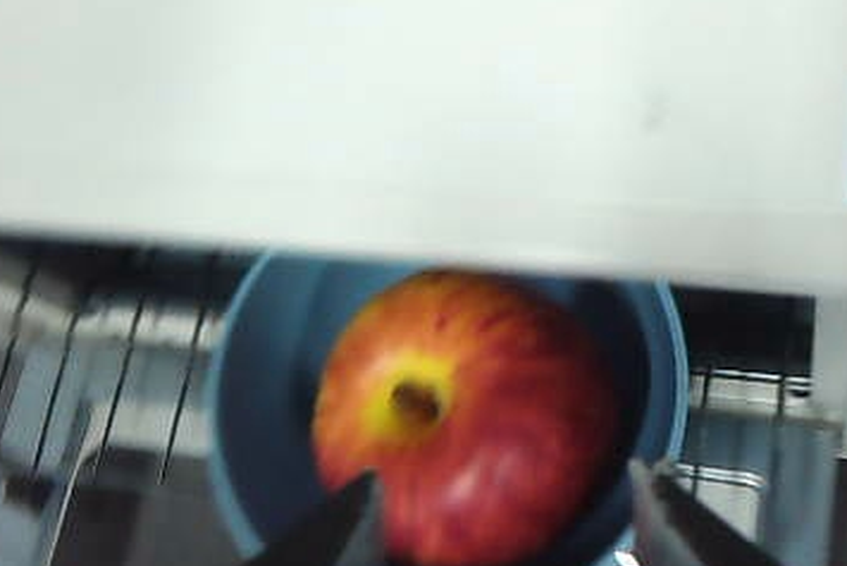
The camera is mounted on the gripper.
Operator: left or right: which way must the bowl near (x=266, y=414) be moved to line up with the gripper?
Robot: right
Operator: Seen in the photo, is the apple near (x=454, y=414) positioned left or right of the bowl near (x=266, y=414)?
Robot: right
